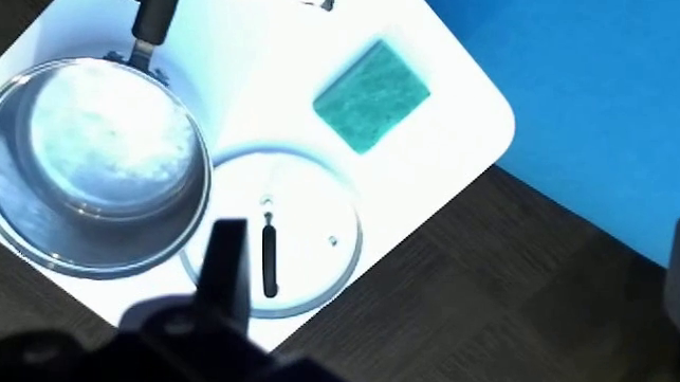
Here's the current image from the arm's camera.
Query: What's the camera's distance to the white desk at 273,83?
A. 387 mm B. 231 mm C. 647 mm
Result: C. 647 mm
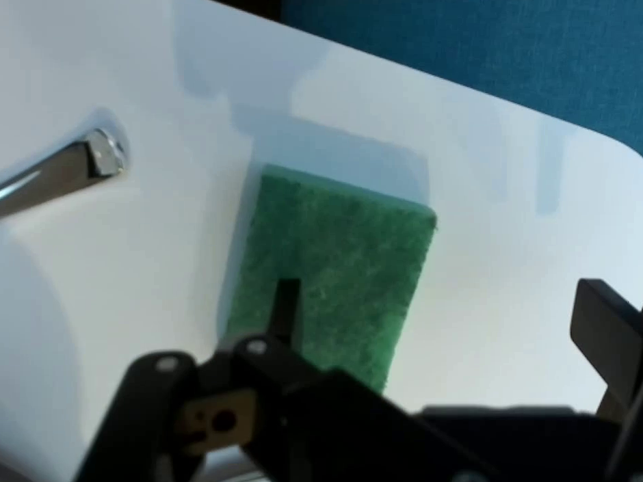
Query: What's the camera's distance to the green sponge at 341,266?
A. 366 mm B. 168 mm C. 794 mm
Result: B. 168 mm
